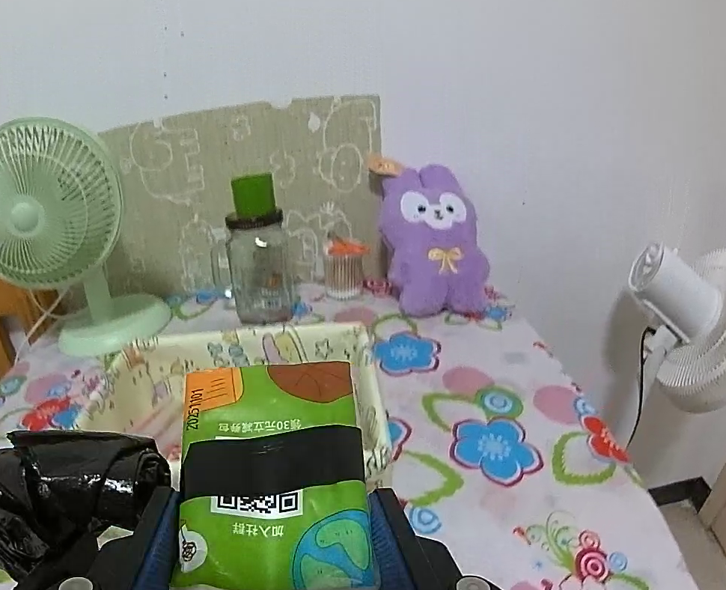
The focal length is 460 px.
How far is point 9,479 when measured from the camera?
85 millimetres

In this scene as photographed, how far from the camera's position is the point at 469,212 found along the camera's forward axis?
2.032ft

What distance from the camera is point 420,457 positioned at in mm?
353

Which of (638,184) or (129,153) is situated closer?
(129,153)

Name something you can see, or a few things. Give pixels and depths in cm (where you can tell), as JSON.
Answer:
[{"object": "fabric box", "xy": [143, 368], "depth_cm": 33.9}, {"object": "green tissue pack", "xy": [274, 477], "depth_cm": 10.6}, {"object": "white fan", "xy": [704, 327]}]

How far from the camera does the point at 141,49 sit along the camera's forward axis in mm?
551

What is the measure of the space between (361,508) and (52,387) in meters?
0.511

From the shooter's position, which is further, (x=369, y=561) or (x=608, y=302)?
(x=608, y=302)

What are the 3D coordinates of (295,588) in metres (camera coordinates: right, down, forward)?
(-0.013, 0.064, 0.086)

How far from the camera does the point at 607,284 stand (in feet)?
2.550

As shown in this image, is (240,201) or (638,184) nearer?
(240,201)

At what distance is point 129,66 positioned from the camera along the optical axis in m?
0.558

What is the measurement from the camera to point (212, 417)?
4.67 inches

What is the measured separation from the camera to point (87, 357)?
51.6 cm

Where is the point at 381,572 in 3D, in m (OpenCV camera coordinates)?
(0.006, 0.061, 0.090)

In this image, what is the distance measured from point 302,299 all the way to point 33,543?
1.851 ft

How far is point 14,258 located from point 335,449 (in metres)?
0.501

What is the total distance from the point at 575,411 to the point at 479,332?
0.175m
